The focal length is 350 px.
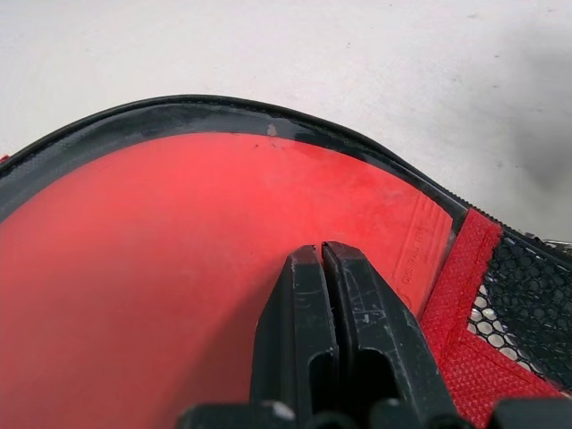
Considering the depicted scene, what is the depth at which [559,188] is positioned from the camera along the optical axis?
14.6 centimetres

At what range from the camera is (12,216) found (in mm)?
110

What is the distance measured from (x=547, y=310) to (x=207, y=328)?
97mm

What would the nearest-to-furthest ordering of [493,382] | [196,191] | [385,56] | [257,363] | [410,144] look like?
[257,363]
[493,382]
[196,191]
[410,144]
[385,56]

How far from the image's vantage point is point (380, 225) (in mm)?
117

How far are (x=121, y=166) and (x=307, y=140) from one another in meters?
0.067

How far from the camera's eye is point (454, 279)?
107mm

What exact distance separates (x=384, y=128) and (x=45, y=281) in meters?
0.151

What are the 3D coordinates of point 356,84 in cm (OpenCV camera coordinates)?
(4.0, -7.5, 19.7)

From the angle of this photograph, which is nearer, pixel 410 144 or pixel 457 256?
pixel 457 256

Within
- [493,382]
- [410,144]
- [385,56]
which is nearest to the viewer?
[493,382]

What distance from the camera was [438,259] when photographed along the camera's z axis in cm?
11.1

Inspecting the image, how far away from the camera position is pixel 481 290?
0.344 feet

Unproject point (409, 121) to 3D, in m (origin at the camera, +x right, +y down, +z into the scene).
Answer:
(0.062, -0.049, 0.176)

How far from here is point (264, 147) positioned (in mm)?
130

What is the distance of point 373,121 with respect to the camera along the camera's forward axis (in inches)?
6.92

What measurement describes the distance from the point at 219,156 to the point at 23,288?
7.1cm

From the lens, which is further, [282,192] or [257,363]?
[282,192]

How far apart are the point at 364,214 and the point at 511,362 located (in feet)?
0.191

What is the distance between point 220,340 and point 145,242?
0.038 meters

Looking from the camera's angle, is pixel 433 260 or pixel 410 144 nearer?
pixel 433 260

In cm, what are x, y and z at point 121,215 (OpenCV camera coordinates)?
(-5.2, -0.1, 11.2)

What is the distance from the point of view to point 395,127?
0.569 feet
